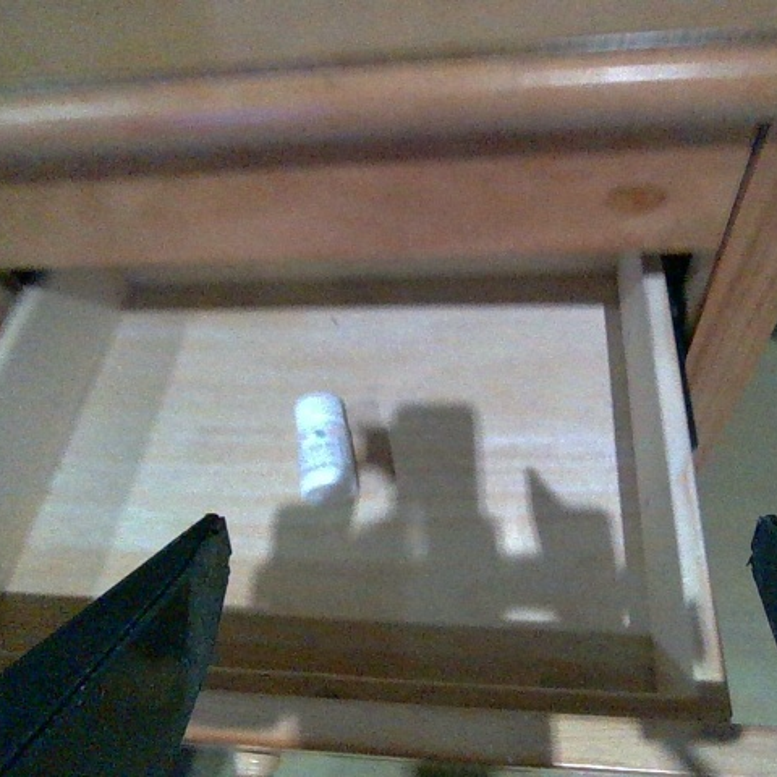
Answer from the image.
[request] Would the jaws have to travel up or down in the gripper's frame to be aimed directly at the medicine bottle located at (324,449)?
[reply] Shift down.
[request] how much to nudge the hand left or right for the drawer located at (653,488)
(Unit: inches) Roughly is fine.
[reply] My estimate is 3 in to the right.
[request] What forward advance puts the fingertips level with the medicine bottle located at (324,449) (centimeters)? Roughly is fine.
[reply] The medicine bottle located at (324,449): 19 cm.
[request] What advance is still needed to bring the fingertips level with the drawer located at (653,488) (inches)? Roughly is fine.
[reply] Around 6 in to go.
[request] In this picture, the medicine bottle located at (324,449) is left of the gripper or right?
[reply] The medicine bottle located at (324,449)? left.
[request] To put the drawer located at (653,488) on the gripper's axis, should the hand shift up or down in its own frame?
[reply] Shift down.
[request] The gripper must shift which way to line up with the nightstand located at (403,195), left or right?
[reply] Left, I think.
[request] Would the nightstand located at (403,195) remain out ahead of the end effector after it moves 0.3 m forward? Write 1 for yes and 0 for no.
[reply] 0
